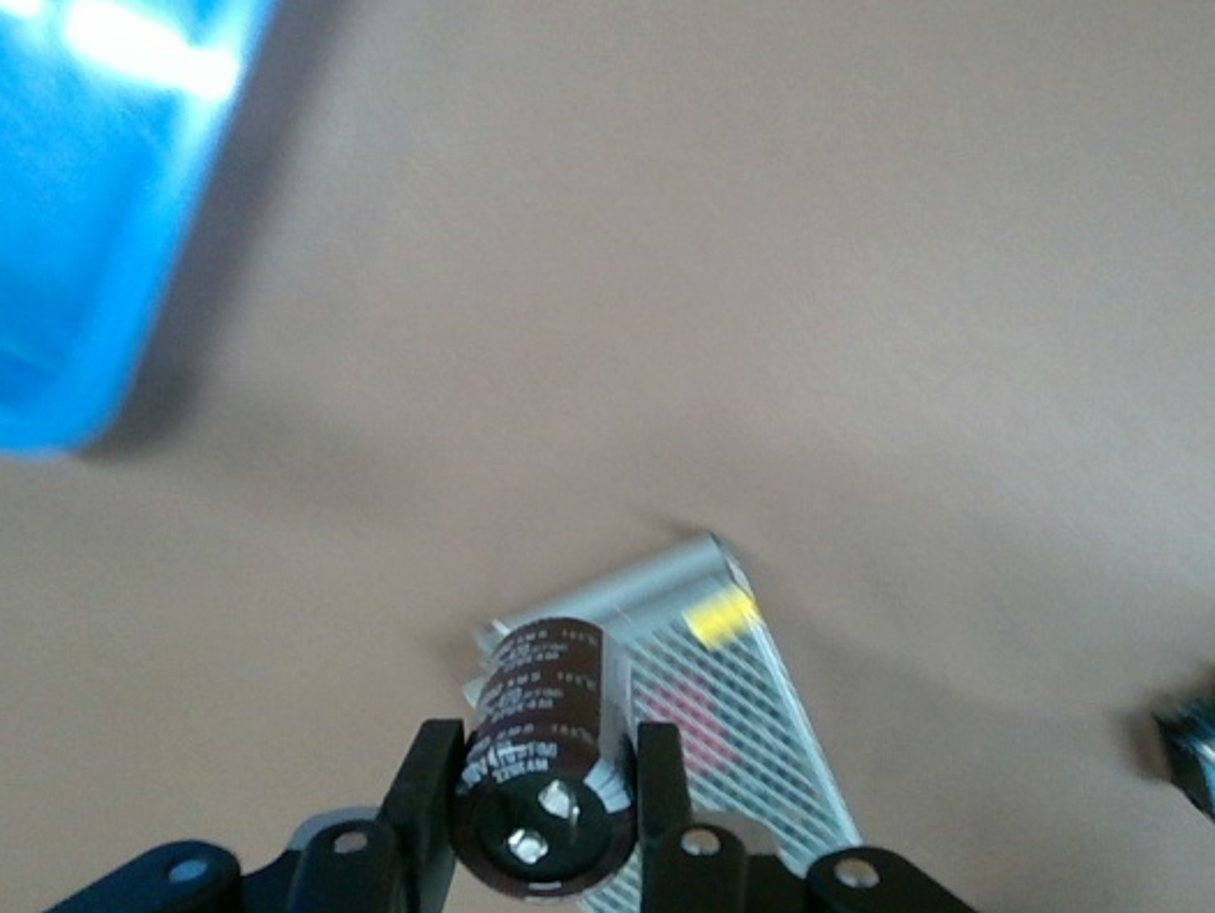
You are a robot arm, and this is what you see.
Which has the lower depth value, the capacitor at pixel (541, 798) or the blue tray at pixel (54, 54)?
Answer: the capacitor
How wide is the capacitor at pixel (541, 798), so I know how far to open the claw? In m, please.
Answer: approximately 0.027 meters
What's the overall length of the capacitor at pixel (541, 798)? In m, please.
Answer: approximately 0.051 meters
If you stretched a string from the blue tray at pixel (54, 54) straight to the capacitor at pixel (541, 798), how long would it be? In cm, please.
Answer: approximately 29.7 centimeters
